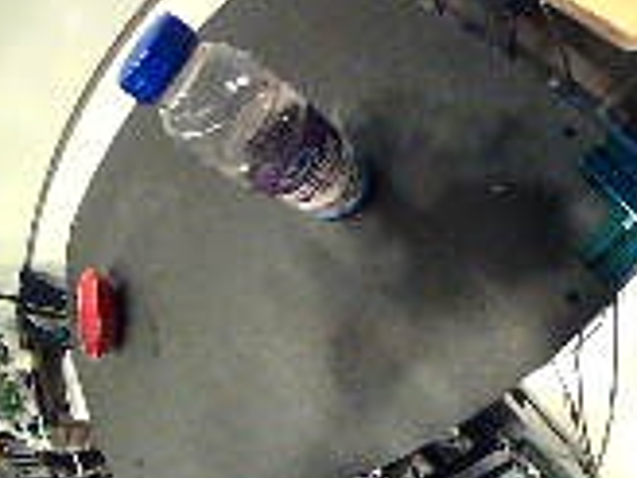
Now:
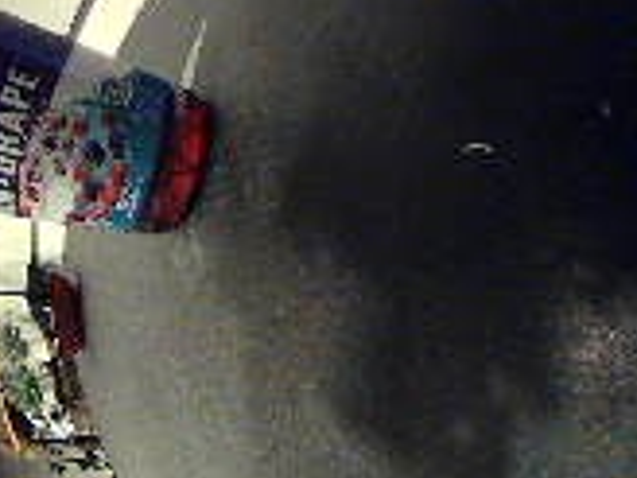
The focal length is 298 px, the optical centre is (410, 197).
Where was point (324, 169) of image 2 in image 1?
[443, 191]
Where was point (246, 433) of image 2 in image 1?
[400, 305]
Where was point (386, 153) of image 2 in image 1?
[466, 187]
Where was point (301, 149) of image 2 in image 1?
[431, 185]
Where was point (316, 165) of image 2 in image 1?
[439, 190]
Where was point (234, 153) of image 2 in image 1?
[391, 185]
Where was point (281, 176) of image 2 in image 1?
[422, 194]
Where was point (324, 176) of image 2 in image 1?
[443, 194]
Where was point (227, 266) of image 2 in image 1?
[392, 231]
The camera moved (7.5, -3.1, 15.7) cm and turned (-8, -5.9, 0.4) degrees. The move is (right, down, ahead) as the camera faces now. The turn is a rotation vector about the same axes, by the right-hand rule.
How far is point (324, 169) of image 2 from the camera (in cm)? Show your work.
Same point in image 1: (443, 191)
Lens distortion: small
Without the rotation = (443, 191) rotated by (8, 5.9, -0.4) degrees = (475, 148)
Parallax in x = 475 − 324 = 151 px
Pixels from centre = 475 − 410 = 65 px
Depth = (focal length × move right − pixels from centre × move ahead) ÷ parallax = (298 × 7.5 − 65 × 15.7) ÷ 151 = (2235 − 1020.5) ÷ 151 = 1214.5 ÷ 151 = 8.0 cm
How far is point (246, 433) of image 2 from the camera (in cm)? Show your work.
Same point in image 1: (400, 305)
Lens distortion: too large to triangulate
Depth by eye ≈ 7.8 cm
